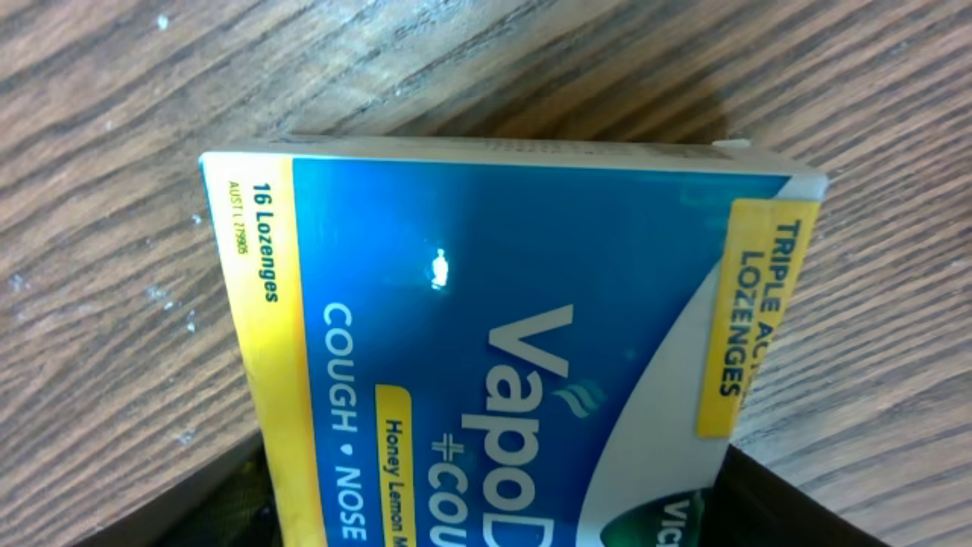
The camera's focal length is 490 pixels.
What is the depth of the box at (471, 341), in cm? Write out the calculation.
True size: about 6.9 cm
Edges: (240, 341), (769, 341)
Size in the image = 769 - 240 = 529 px
Distance = focal length * true size / size in the image = 490 * 6.9 / 529 = 6.4 cm
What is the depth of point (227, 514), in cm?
7.0
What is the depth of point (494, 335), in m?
0.06
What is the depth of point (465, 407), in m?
0.07
